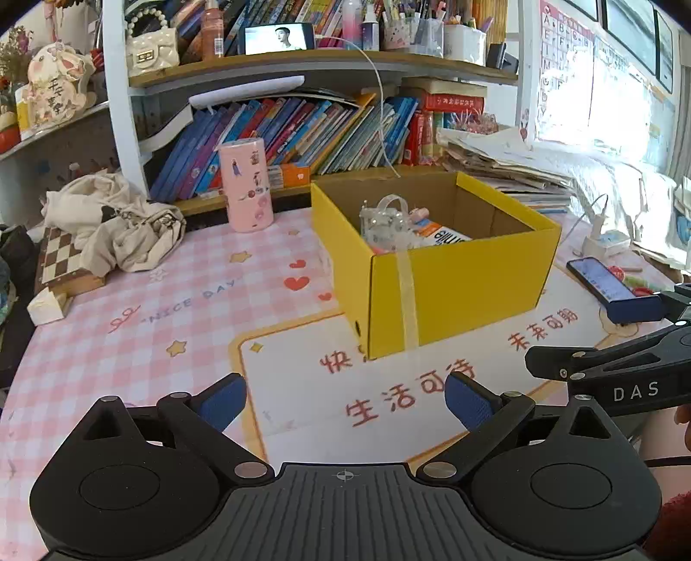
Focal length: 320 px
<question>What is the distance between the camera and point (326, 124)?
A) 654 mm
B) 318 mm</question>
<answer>A</answer>
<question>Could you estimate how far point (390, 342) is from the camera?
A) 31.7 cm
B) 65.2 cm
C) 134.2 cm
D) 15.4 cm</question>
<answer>A</answer>
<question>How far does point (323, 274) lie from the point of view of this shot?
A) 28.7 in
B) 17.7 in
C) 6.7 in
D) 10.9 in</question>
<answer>B</answer>
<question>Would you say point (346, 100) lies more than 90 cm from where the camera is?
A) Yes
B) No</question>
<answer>B</answer>
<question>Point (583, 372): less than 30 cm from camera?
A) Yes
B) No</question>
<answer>A</answer>
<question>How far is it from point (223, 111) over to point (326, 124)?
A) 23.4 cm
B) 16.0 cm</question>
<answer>A</answer>
